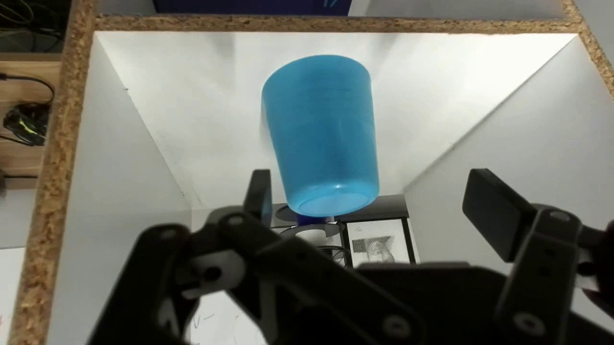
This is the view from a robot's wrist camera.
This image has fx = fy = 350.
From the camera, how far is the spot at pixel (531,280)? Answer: 3.2 in
